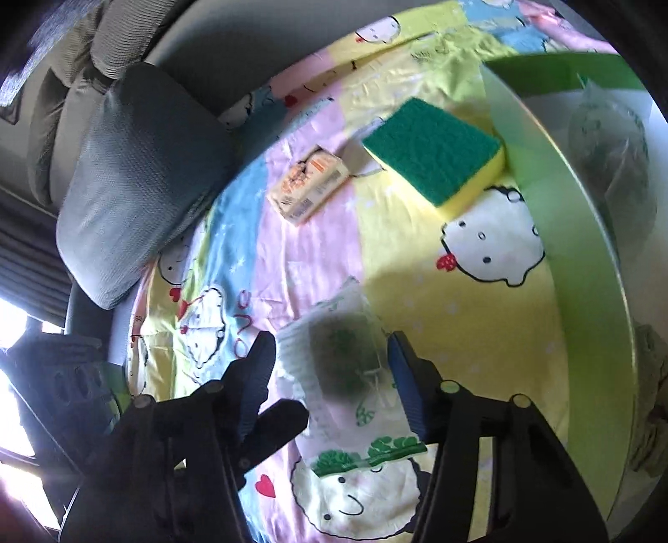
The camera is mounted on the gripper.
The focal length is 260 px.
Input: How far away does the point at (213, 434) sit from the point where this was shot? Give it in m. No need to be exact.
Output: roughly 0.06m
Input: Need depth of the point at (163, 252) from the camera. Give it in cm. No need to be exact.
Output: roughly 43cm
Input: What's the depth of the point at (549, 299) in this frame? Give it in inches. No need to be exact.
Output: roughly 4in
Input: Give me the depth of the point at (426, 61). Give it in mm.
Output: roughly 219mm
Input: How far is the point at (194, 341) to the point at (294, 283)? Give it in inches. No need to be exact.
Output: roughly 7in
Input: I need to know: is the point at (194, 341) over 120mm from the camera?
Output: yes
